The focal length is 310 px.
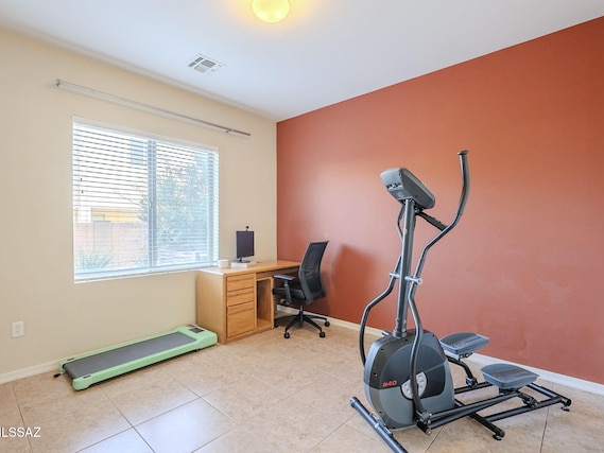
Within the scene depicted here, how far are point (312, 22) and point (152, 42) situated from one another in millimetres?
1336

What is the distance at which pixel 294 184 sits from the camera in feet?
14.0

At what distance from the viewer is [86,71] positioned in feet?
8.70

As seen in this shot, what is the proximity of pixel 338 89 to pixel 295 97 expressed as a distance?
1.65 feet

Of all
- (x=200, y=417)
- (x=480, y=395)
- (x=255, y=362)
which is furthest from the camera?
(x=255, y=362)

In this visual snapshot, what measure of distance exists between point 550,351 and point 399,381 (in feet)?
5.25

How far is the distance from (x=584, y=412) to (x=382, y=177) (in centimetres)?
205

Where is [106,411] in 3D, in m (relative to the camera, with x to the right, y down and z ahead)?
(-1.29, 1.21, 1.95)

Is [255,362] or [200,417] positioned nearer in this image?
[200,417]

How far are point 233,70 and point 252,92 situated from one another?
52 cm

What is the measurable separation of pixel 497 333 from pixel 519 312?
0.26 meters

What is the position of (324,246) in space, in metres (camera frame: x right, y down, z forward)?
(0.25, 0.23, 3.55)

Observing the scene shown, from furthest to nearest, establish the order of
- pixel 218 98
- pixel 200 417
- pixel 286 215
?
pixel 286 215 → pixel 218 98 → pixel 200 417

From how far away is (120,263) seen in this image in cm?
294

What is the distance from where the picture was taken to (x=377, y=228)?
345cm

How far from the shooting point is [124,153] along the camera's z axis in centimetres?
295

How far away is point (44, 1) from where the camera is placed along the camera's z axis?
2003 millimetres

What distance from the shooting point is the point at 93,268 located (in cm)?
277

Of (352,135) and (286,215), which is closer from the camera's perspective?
(352,135)

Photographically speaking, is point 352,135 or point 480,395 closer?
point 480,395

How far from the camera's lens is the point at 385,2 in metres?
2.11

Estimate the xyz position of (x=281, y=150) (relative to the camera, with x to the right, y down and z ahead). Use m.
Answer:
(-0.30, -1.11, 4.43)

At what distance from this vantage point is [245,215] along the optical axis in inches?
160
